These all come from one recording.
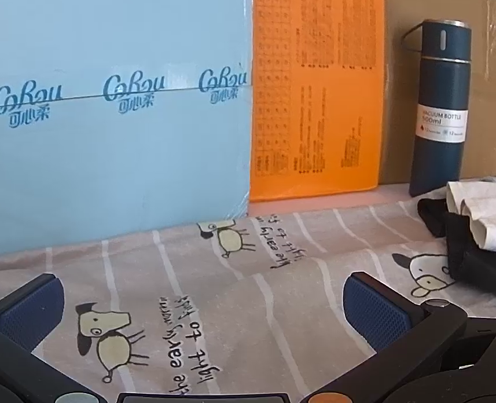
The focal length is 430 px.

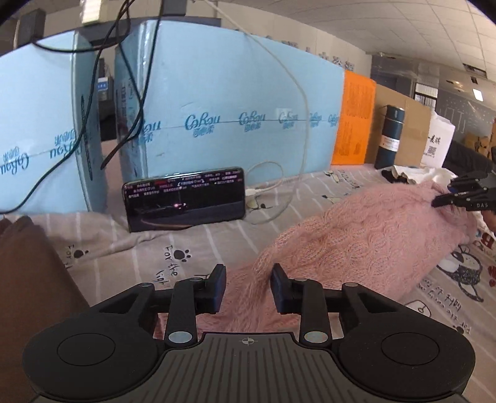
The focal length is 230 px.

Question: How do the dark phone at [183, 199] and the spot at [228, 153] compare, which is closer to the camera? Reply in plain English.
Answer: The dark phone at [183, 199], it seems.

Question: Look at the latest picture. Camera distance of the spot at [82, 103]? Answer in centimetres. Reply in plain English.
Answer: I'd say 19.7 cm.

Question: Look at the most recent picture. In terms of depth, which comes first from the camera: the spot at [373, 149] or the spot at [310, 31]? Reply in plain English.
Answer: The nearer one is the spot at [373, 149].

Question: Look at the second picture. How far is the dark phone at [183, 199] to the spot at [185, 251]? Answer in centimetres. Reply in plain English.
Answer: My estimate is 6.5 cm.

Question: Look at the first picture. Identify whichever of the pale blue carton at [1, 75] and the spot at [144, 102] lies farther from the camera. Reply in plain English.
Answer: The spot at [144, 102] is deeper.

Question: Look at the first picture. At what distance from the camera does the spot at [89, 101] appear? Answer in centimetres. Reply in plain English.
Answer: Estimated at 30.3 cm.

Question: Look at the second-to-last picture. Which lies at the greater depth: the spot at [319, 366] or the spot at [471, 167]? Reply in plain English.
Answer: I think the spot at [471, 167].

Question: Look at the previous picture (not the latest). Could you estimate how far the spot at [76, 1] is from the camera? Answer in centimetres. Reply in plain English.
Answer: Roughly 27.4 cm.

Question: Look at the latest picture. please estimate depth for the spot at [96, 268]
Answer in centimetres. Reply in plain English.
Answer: That's 20.3 cm.

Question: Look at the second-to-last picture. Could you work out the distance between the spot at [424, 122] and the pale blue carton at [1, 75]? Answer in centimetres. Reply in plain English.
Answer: Roughly 44.5 cm in a straight line.

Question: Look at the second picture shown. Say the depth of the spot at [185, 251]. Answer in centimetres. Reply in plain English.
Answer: Somewhere near 25.8 cm.

